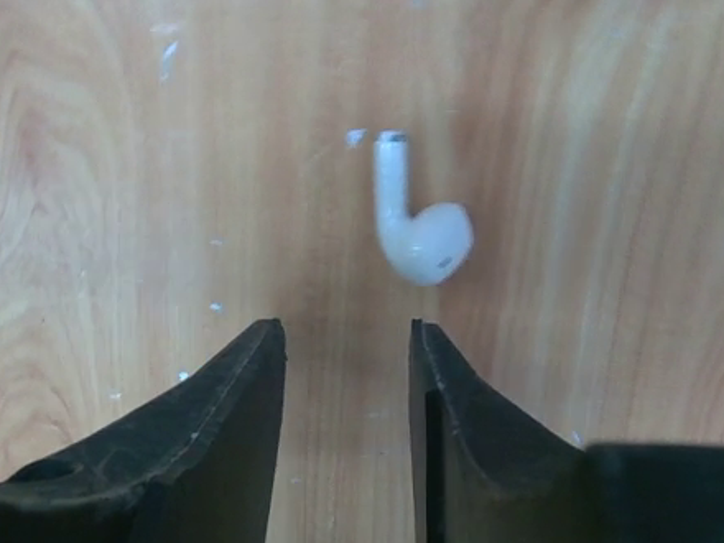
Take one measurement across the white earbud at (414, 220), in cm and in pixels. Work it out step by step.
Physical span ≈ 2.7 cm
Opposite edges: (374, 170), (454, 270)
Span in the image = √((454 − 374)² + (270 − 170)²) = 128 px
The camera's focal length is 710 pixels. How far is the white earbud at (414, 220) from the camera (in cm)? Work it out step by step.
Depth = focal length × physical span ÷ span in the image = 710 × 2.7 ÷ 128 = 15.0 cm
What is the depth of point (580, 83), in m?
0.145
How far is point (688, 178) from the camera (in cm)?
15.2
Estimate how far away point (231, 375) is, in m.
0.109
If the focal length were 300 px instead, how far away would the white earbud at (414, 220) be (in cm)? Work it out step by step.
Depth = focal length × physical span ÷ span in the image = 300 × 2.7 ÷ 128 = 6.3 cm
